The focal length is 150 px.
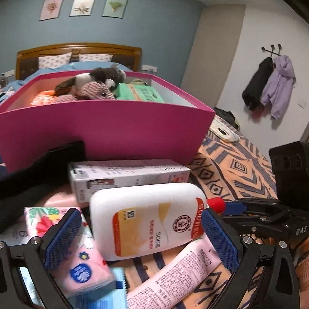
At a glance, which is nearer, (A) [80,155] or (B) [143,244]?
(B) [143,244]

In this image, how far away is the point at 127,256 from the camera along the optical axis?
101 mm

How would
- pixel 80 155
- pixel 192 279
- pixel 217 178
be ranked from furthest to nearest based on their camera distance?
1. pixel 217 178
2. pixel 80 155
3. pixel 192 279

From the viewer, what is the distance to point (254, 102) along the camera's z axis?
117.3 cm

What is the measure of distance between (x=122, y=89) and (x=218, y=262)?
29.1cm

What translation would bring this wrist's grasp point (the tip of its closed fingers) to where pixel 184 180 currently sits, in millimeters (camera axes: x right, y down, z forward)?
(51, -13, 61)

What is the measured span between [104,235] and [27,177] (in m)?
0.090

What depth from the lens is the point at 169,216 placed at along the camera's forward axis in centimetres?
11.4

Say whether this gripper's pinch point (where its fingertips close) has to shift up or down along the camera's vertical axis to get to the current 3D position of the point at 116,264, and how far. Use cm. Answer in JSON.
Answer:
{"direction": "down", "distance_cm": 5.7}

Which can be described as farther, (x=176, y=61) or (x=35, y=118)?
(x=176, y=61)

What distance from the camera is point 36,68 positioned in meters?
1.154

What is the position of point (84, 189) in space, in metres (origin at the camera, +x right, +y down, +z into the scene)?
(-0.057, 0.028, 0.108)

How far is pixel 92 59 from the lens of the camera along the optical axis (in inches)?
55.07

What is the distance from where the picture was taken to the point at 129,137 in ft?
0.546

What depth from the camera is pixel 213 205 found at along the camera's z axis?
0.146 meters

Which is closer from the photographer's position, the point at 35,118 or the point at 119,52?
the point at 35,118

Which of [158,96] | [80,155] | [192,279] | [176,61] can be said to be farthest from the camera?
[176,61]

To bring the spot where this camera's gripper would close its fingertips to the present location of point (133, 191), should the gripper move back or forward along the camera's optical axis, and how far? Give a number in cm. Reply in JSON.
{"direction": "back", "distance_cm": 1.9}

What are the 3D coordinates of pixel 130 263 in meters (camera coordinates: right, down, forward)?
(-0.021, 0.104, 0.111)

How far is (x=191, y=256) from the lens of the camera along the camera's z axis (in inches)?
4.42

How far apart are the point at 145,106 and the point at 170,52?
7.852 feet

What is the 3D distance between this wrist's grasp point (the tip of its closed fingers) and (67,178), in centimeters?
8.3

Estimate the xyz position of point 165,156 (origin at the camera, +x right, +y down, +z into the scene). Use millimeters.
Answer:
(17, 3, 214)

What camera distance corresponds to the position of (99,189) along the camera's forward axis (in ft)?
0.376

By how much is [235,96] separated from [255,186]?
1.633m

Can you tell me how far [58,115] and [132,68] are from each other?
2085mm

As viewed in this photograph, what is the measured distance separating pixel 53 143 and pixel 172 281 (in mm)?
172
